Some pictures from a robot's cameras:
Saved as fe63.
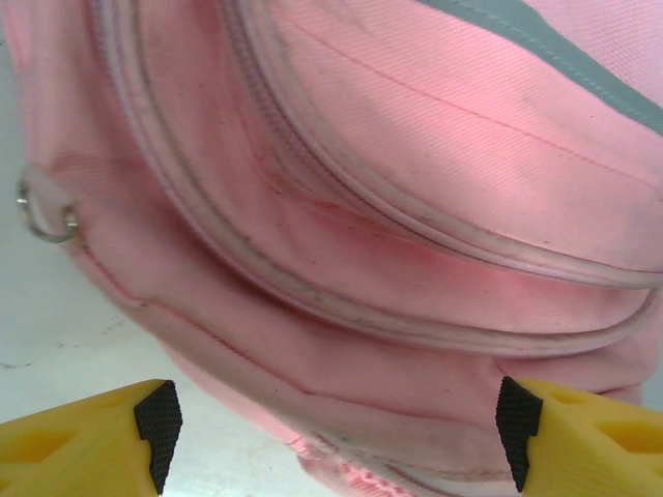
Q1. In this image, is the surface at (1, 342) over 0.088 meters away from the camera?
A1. yep

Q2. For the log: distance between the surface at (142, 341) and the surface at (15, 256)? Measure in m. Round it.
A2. 0.05 meters

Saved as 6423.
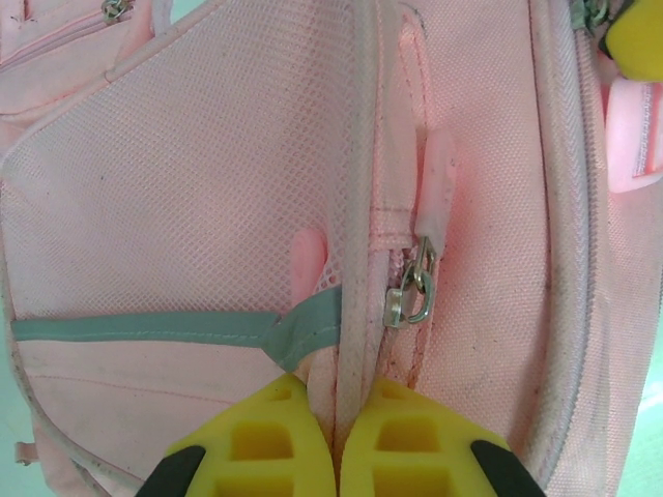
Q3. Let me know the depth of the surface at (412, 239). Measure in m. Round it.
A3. 0.08 meters

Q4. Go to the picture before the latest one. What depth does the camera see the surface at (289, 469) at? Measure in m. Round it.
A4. 0.18 meters

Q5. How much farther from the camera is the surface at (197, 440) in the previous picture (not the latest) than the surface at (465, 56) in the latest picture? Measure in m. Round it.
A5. 0.06 meters

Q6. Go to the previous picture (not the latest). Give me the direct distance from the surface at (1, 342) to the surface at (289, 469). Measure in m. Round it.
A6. 0.12 meters

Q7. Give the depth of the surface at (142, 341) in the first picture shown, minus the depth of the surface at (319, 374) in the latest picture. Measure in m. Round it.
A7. 0.07 meters

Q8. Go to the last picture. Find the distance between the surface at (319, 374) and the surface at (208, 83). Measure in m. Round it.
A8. 0.08 meters

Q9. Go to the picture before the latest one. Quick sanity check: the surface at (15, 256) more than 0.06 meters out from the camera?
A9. yep

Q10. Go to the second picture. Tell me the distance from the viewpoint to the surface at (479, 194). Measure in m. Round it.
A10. 0.10 meters

